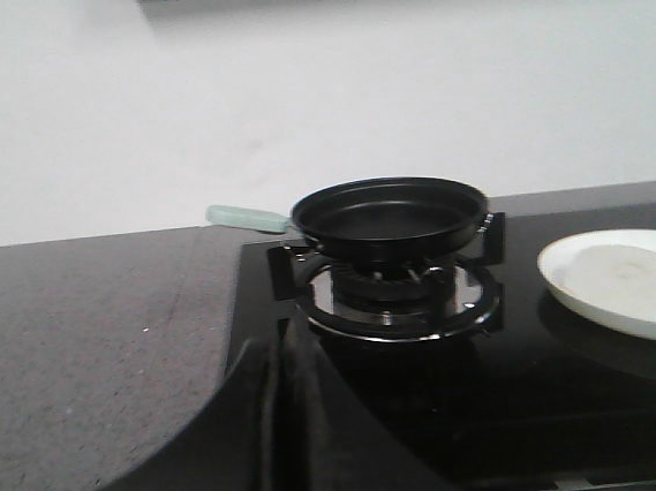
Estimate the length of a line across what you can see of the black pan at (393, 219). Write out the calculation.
Physical size ≈ 15.0 cm
Edges: (297, 227), (487, 212)
Apparent size = √((487 − 297)² + (227 − 212)²) = 191 px
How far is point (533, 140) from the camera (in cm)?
74.3
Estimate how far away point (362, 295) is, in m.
0.467
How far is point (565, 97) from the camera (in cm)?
72.3
